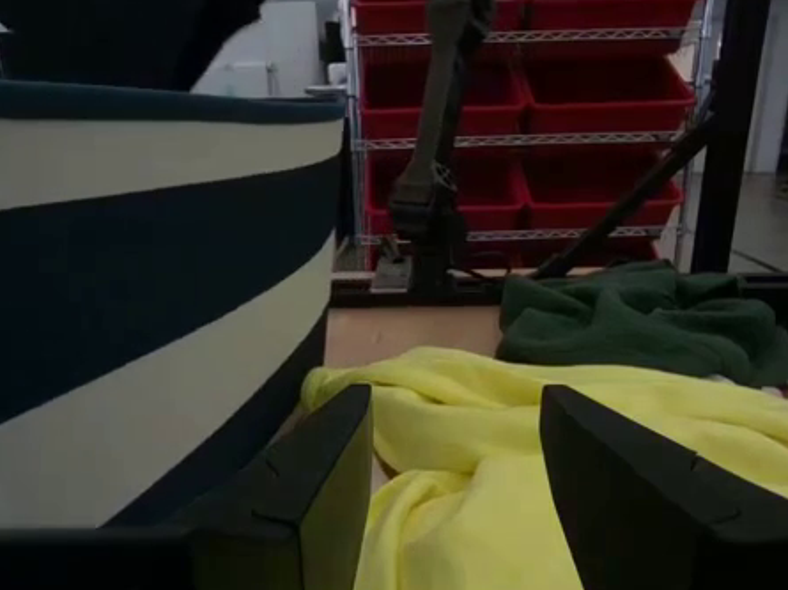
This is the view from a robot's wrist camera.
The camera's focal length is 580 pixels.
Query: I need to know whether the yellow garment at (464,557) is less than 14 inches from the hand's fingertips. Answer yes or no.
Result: yes
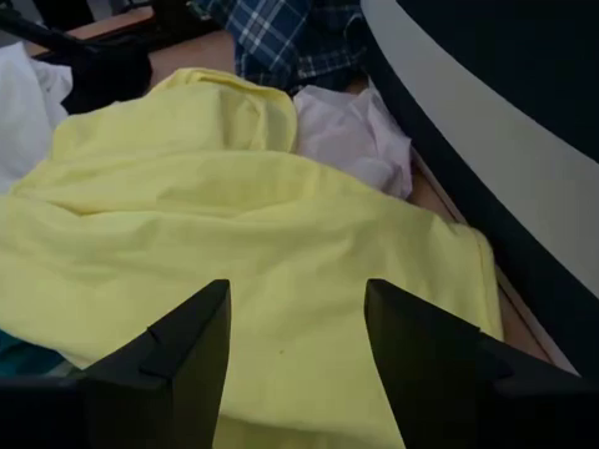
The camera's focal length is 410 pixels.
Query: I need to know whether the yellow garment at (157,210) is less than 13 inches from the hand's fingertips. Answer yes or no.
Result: yes
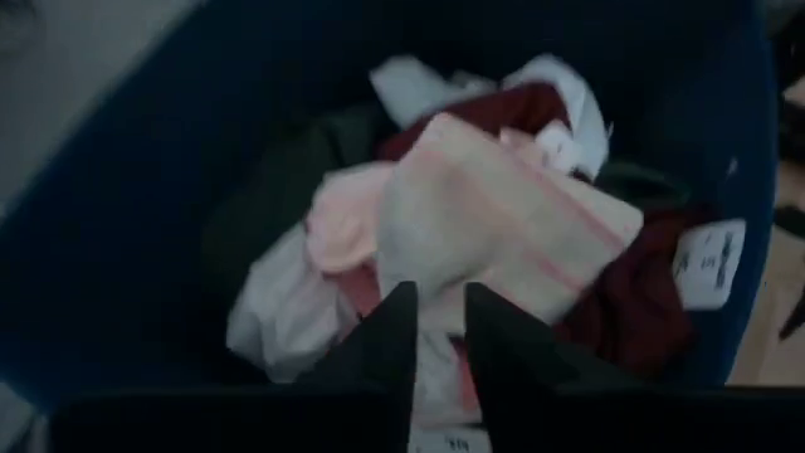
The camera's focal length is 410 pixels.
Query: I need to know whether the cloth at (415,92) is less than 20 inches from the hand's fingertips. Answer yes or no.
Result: yes
